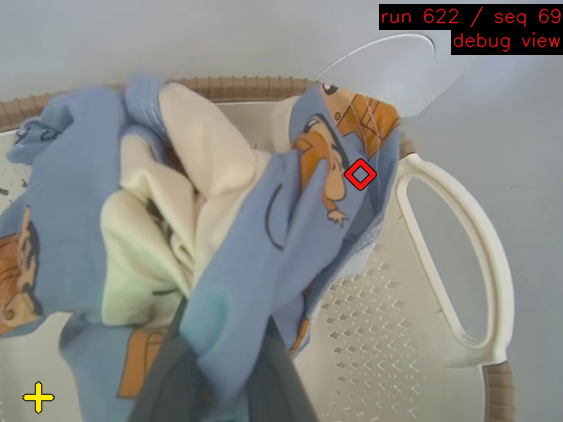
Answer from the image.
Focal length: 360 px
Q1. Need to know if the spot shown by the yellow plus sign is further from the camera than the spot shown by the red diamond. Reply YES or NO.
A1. YES.

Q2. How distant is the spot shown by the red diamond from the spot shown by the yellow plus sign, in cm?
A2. 24.7 centimeters.

